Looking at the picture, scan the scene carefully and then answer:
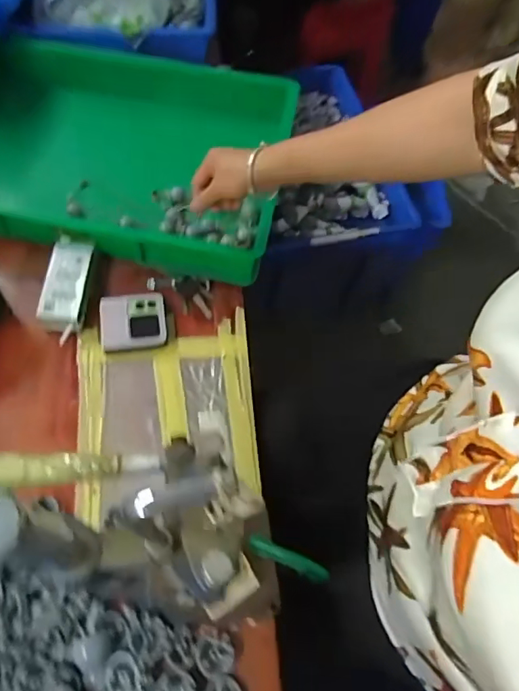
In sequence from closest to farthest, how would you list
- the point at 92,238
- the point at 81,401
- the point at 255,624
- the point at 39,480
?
the point at 39,480, the point at 255,624, the point at 81,401, the point at 92,238

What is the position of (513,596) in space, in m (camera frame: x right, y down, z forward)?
(0.107, 0.107, 0.232)

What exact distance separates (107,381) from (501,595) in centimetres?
51.2

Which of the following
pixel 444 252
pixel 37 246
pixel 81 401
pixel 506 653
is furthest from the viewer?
pixel 444 252

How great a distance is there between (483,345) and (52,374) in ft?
1.909

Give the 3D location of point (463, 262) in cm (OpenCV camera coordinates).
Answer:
(72.7, -30.5, 190.8)

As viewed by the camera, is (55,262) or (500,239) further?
(500,239)

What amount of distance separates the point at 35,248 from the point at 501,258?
5.498 feet

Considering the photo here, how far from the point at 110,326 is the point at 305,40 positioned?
5.321 ft

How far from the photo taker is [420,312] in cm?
194.9

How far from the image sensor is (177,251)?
67.3 cm

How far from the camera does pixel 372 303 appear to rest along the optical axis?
6.252ft

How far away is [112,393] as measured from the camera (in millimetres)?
638

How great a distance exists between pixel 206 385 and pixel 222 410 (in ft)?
0.130

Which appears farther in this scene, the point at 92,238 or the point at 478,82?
the point at 92,238

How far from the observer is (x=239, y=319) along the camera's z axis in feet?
2.307

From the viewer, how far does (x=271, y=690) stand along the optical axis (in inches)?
20.44

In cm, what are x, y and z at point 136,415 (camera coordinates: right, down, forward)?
(-16.2, 9.0, 63.5)

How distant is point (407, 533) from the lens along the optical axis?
43.5 centimetres

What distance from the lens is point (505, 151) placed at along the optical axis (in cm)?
38.8

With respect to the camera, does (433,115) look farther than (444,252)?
No

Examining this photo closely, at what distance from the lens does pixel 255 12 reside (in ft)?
5.061

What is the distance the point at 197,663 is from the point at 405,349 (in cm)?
161.7
